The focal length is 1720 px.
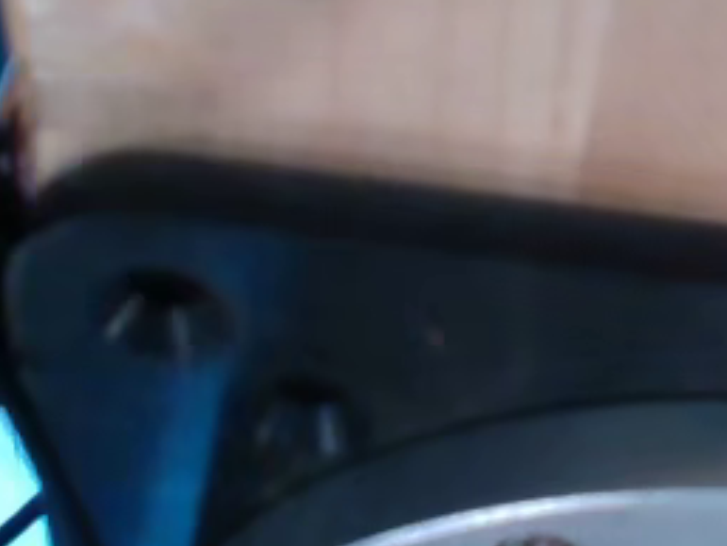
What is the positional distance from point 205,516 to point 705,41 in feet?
0.224

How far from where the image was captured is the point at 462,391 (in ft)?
0.479

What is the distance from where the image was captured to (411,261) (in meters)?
0.135

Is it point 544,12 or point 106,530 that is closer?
point 544,12

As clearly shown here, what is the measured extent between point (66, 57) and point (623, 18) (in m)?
0.042

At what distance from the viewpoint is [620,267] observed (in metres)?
0.134

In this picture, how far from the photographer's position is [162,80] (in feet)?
0.432

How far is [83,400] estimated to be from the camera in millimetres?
155

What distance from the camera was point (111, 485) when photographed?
16.4 cm

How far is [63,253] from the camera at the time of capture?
0.140 meters

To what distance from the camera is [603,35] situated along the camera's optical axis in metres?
0.122

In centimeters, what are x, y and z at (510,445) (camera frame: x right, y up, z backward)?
(1.2, -1.4, -14.0)

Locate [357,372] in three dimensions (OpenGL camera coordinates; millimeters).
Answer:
(0, -8, -147)

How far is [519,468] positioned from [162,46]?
0.043 m

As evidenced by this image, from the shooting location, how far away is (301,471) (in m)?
0.153

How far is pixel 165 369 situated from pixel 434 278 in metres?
0.027

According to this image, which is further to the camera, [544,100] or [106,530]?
[106,530]

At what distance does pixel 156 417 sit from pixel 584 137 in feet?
0.160

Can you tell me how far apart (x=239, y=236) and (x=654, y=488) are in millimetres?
38

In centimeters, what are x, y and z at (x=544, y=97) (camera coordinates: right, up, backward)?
(1.4, 1.3, -12.8)
